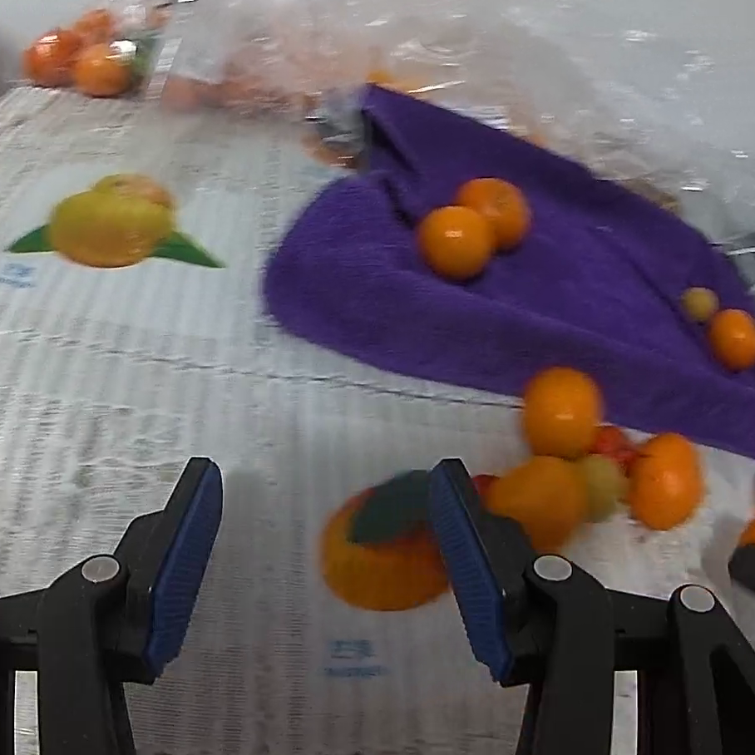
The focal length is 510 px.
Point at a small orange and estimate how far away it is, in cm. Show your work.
Location: (456, 241)
Edge pixels: (439, 207), (473, 276)
Apparent size = √((473 - 439)² + (276 - 207)²) = 77 px
Actual size ≈ 3.4 cm
Depth = focal length · actual size / apparent size = 510 · 3.4 / 77 = 22.5 cm
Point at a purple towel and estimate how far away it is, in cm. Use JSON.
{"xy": [599, 275], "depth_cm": 28.8}
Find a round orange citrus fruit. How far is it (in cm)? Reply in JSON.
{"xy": [497, 199], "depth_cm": 24.5}
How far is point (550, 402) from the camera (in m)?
0.170
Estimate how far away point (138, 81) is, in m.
0.268
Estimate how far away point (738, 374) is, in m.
0.268
